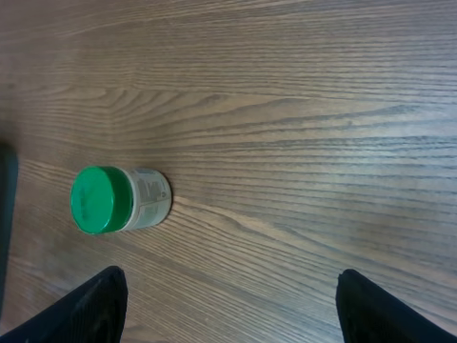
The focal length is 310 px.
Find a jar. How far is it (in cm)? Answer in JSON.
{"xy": [119, 196], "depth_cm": 28.5}
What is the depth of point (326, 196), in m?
0.273
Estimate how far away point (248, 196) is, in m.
0.310
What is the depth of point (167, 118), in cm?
36.6
